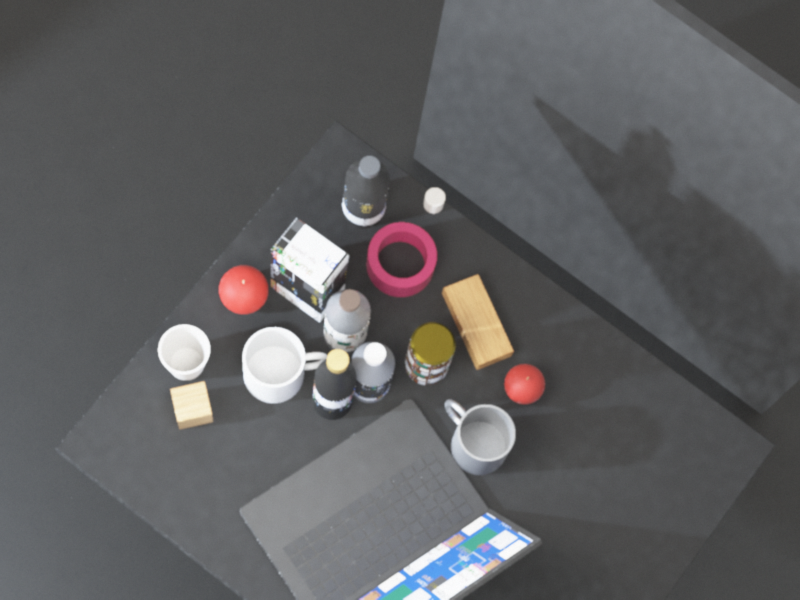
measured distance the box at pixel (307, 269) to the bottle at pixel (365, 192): 0.5 feet.
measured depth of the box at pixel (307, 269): 8.6 feet.
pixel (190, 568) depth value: 11.3 feet.
